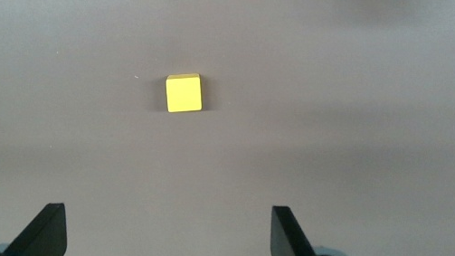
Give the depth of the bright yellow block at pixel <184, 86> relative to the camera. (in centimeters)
Measured from the camera, the bright yellow block at pixel <184, 86> is 51.3 cm away.
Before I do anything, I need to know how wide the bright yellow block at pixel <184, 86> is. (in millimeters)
The real width of the bright yellow block at pixel <184, 86> is roughly 49 mm.
